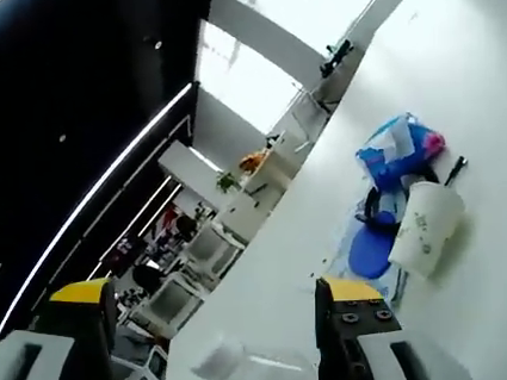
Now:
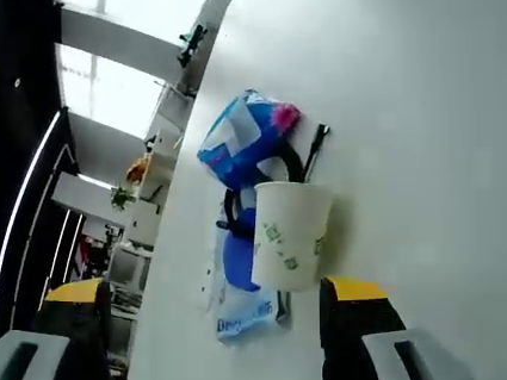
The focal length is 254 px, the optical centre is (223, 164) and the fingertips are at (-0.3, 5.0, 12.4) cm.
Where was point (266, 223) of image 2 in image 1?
[418, 212]
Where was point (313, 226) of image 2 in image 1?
[448, 226]
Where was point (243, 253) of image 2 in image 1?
[374, 244]
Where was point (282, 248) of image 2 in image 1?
[424, 234]
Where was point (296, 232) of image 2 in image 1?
[437, 226]
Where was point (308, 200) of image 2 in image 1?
[451, 203]
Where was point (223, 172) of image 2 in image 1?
[378, 172]
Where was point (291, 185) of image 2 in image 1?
[444, 188]
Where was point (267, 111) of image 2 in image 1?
[422, 134]
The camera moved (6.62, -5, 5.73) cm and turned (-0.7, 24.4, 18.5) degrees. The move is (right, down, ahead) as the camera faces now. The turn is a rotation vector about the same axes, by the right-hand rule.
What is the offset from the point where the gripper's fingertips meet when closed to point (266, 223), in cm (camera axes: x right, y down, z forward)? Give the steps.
In image 1: (418, 212)
Lens distortion: too large to triangulate
Depth ≈ 19.5 cm
Right of the camera ≈ 3.4 cm
Down from the camera ≈ 4.7 cm
From the fingertips = (right, down, depth) - fingertips = (3.4, 4.7, 19.5) - (-0.3, 5.0, 12.4) = (3.7, -0.3, 7.1) cm
If I closed now, would that point be between the fingertips? no
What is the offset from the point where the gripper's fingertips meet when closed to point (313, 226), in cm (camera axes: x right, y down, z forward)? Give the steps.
In image 1: (448, 226)
Lens distortion: too large to triangulate
Depth ≈ 18.3 cm
Right of the camera ≈ 7.0 cm
Down from the camera ≈ 4.8 cm
From the fingertips = (right, down, depth) - fingertips = (7.0, 4.8, 18.3) - (-0.3, 5.0, 12.4) = (7.3, -0.2, 5.9) cm
If I closed now, would that point be between the fingertips? no
